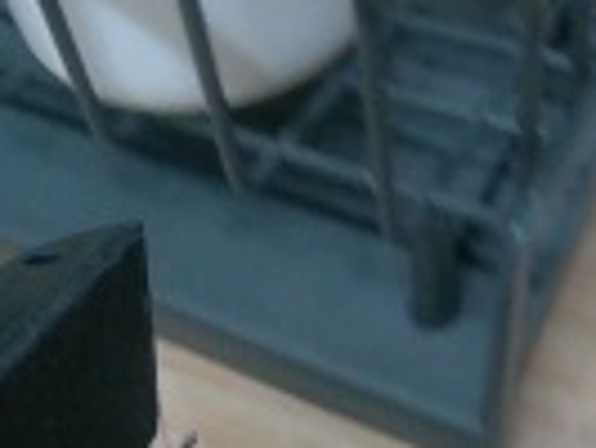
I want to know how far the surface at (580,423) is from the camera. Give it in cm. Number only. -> 17.0
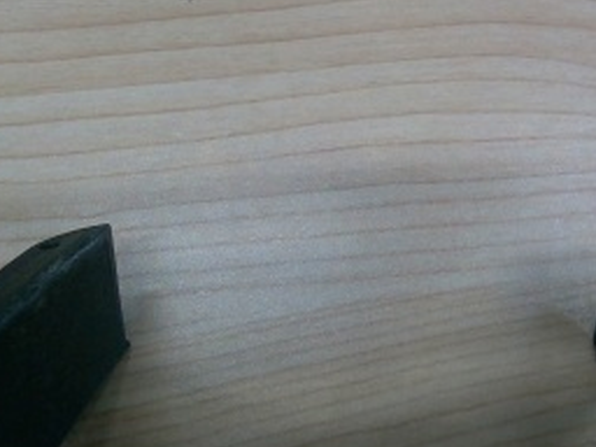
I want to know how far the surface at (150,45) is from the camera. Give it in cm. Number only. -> 13.4
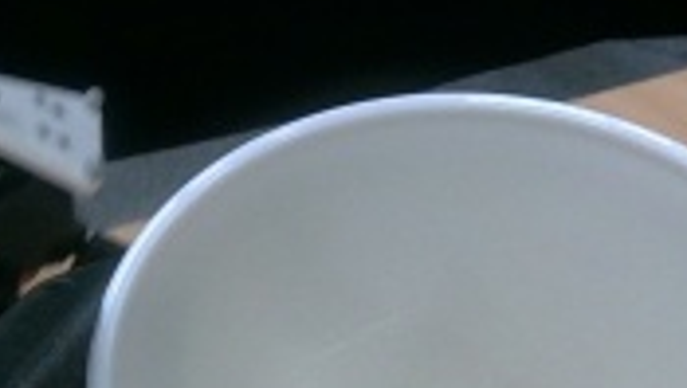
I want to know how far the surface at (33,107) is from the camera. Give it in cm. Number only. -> 27.6
